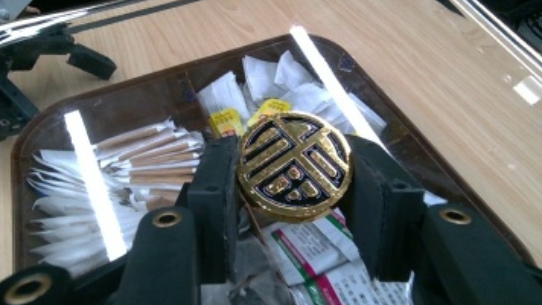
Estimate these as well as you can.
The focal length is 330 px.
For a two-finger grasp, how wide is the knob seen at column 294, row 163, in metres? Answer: 0.031
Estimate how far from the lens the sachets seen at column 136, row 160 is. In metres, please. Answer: 0.236
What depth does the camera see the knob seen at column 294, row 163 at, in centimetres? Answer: 9.1
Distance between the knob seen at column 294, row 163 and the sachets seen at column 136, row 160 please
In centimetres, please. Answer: 17.6
